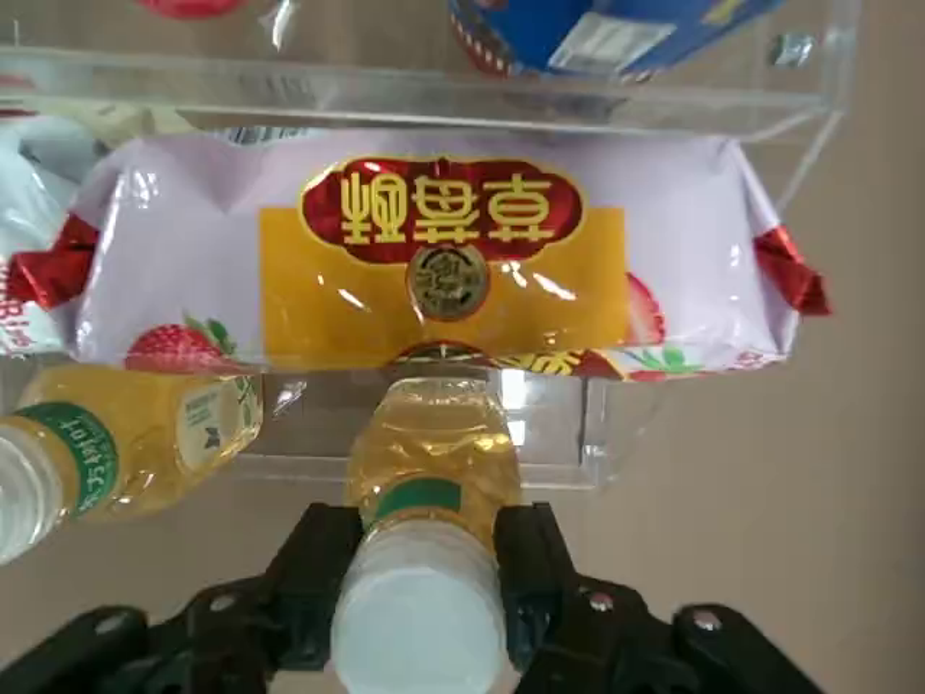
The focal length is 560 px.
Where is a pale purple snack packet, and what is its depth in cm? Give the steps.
Position in the image: (435, 253)
Endpoints: (96, 246), (800, 260)
Size in pixels = sqrt((800 - 96)**2 + (260 - 246)**2) = 704 px
Physical size ~ 16.1 cm
Distance from the camera = focal length * physical size / size in pixels = 560 * 16.1 / 704 = 12.8 cm
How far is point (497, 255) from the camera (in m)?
0.12
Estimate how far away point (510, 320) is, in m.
0.12
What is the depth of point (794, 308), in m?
0.13
